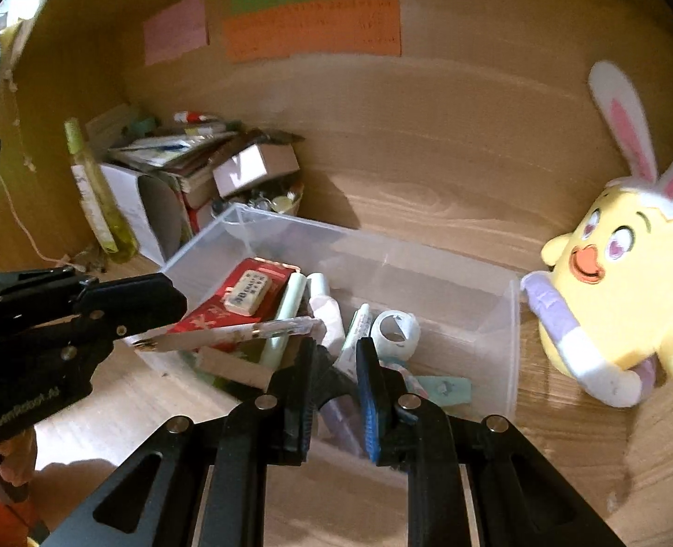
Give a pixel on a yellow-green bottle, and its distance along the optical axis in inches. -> <101, 200>, 10.6in
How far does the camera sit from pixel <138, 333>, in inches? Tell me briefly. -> 4.2in.
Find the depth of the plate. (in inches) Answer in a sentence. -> I can't spot any plate.
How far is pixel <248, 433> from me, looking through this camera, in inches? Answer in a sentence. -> It's roughly 2.5in from the lens.
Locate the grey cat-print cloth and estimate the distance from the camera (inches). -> I'd need a view that shows the grey cat-print cloth, and this one doesn't.
